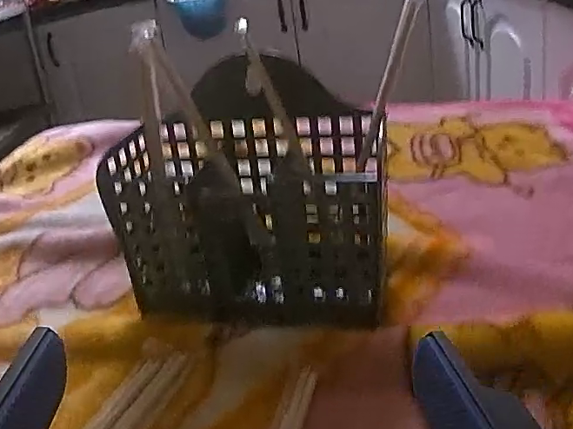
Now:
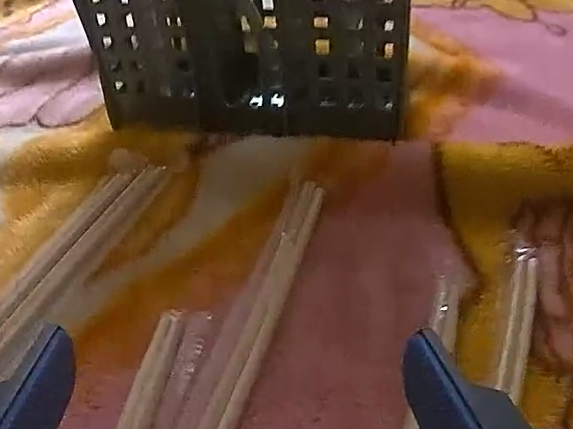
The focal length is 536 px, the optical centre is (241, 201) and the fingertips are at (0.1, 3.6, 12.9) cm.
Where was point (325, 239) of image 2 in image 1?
[318, 414]
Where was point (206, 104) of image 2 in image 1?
[219, 297]
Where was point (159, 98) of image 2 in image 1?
[180, 292]
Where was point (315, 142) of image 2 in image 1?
[309, 332]
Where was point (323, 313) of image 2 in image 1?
out of view
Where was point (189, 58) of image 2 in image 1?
[200, 246]
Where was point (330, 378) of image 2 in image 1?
out of view
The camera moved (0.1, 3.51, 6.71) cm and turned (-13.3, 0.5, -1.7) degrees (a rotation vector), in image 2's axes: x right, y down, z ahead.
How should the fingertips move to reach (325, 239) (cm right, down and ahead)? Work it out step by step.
Same point in image 1: (318, 414)
Lens distortion: too large to triangulate
Depth by eye ≈ 22.4 cm
Right of the camera = (x - centre x) * depth / focal length = (325 - 241) * 22.4 / 536 = 3.5 cm
Down from the camera = (y - centre y) * depth / focal length = (239 - 201) * 22.4 / 536 = 1.6 cm
Offset = (right, down, depth) - fingertips = (3.5, 1.6, 22.4) - (0.1, 3.6, 12.9) = (3.4, -2.0, 9.5) cm
If I closed now, would that point be between the fingertips? no
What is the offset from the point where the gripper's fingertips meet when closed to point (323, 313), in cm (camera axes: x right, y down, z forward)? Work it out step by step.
Same point in image 1: out of view, so can't triangulate
Depth by eye ≈ 19.5 cm
Right of the camera ≈ 3.1 cm
Down from the camera ≈ 4.2 cm
Offset = (right, down, depth) - fingertips = (3.1, 4.2, 19.5) - (0.1, 3.6, 12.9) = (3.0, 0.6, 6.6) cm
If I closed now, would that point be between the fingertips? no
